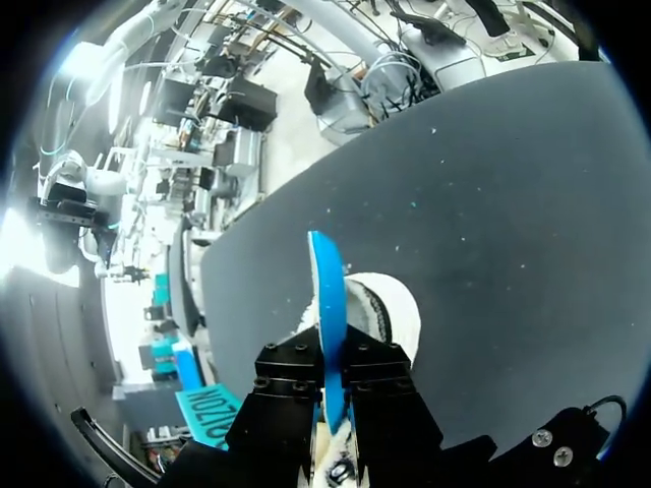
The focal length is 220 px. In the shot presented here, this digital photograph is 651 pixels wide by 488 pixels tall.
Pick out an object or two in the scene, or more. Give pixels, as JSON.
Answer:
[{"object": "thin blue insole", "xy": [323, 286]}]

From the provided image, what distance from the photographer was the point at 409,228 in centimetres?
15.5

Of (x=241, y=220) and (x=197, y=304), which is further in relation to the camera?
(x=197, y=304)

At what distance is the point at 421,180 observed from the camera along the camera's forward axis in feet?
0.49

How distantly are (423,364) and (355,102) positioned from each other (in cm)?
93.0

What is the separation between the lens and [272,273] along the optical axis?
28.1 centimetres

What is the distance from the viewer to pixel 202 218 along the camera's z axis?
8.886 ft

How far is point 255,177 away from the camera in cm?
173.0

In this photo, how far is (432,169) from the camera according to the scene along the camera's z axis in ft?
0.47

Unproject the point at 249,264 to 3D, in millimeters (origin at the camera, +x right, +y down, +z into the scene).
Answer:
(-132, 24, 330)

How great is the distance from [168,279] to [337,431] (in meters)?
2.89

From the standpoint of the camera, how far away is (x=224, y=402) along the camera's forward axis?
1.265 ft

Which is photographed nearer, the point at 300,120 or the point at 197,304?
the point at 197,304

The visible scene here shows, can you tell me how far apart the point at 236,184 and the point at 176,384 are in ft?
6.55

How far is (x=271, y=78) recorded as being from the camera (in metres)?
2.01

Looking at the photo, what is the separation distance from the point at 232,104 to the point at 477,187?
2.08 m

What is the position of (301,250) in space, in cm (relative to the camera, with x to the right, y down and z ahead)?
(-3.3, 0.1, 23.9)
